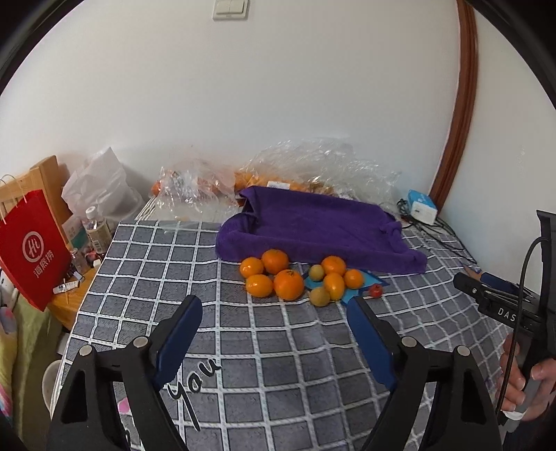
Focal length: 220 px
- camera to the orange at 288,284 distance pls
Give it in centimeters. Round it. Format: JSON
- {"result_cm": 27}
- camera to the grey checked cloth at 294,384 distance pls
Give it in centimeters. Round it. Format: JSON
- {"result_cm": 19}
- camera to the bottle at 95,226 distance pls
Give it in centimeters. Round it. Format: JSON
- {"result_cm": 36}
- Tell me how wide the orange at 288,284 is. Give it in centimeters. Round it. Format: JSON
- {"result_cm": 4}
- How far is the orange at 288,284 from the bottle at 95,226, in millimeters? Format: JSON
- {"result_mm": 444}
